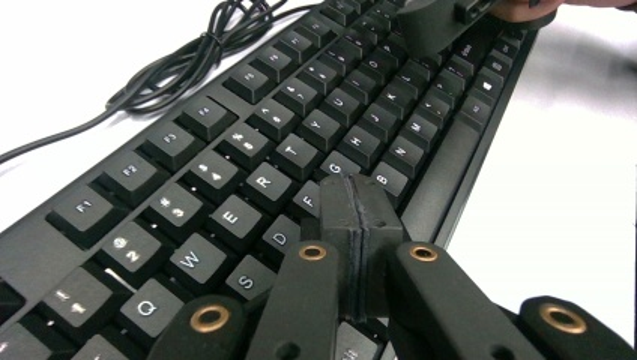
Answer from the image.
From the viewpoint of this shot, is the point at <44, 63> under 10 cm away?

nope

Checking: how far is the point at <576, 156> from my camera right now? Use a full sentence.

Looking through the camera, the point at <576, 156> is about 19.7 cm away.

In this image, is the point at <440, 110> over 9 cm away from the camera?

yep

